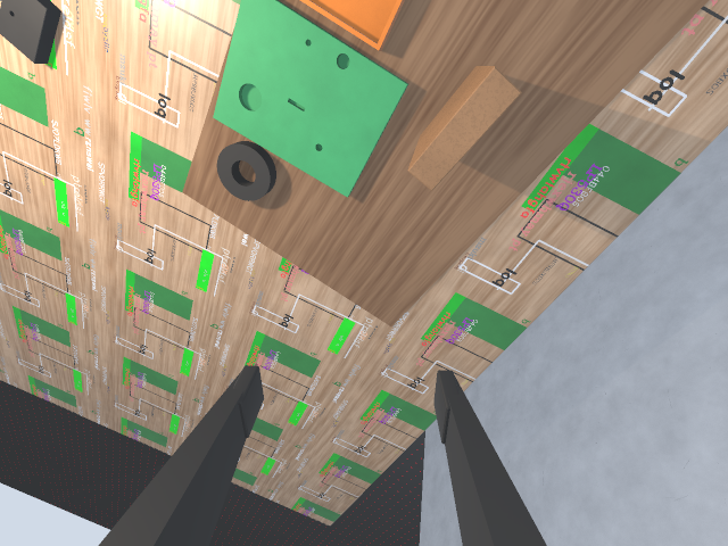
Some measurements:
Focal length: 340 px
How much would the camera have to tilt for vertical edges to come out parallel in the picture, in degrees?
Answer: 57 deg
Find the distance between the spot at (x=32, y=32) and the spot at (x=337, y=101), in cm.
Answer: 36.5cm
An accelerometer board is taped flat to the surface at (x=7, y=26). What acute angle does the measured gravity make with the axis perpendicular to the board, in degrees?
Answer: 0 deg
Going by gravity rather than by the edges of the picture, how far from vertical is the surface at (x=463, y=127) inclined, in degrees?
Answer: 90 deg
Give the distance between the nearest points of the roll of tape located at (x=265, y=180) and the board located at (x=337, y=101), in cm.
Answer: 0.6cm
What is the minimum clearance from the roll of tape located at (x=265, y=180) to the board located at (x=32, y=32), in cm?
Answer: 23.0cm
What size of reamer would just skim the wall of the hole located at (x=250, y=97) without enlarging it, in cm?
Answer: 2.8cm
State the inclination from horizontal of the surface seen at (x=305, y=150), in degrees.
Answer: 0 deg
